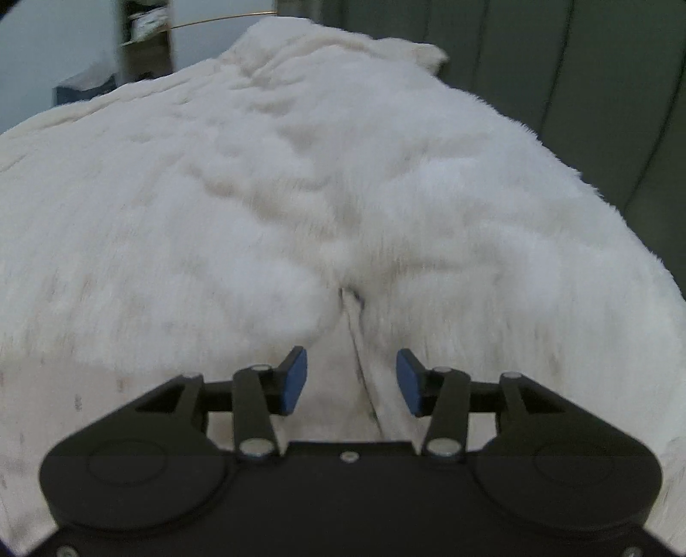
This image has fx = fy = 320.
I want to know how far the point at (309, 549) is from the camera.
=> Around 34mm.
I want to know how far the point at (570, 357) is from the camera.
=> Around 148mm.
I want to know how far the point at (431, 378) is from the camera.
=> Around 100mm.
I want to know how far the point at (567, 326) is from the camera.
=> Around 156mm.
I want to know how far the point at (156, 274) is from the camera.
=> Around 256mm.
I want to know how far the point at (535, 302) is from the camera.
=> Around 168mm.
